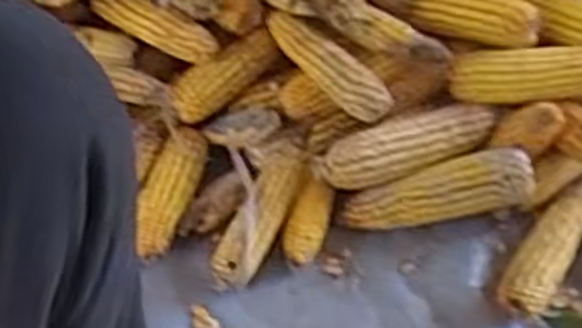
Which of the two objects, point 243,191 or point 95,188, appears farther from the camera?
point 243,191

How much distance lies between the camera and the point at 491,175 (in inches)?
28.82

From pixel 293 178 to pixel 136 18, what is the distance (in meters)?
0.19

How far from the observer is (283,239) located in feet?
2.45

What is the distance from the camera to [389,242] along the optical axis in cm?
77.9

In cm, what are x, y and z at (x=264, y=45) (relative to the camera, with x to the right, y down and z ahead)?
(-2.3, -10.2, 77.3)

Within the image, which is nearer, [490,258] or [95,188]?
[95,188]

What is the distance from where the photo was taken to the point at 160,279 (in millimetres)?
737

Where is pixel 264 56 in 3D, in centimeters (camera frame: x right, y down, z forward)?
(-2.3, -9.3, 77.7)

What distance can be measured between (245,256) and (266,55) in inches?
6.98

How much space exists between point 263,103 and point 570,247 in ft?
0.94

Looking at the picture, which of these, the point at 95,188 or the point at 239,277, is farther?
the point at 239,277

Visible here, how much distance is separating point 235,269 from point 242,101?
5.91 inches

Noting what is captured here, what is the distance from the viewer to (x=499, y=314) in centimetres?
73.0

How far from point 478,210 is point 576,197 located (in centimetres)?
9.2

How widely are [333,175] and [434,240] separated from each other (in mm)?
110

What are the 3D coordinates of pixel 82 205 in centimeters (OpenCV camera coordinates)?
(-8.2, 1.6, 35.2)

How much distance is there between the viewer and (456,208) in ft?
2.44

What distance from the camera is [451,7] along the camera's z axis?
77.4 centimetres

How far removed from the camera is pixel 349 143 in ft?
2.48

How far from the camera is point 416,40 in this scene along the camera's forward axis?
0.75 m
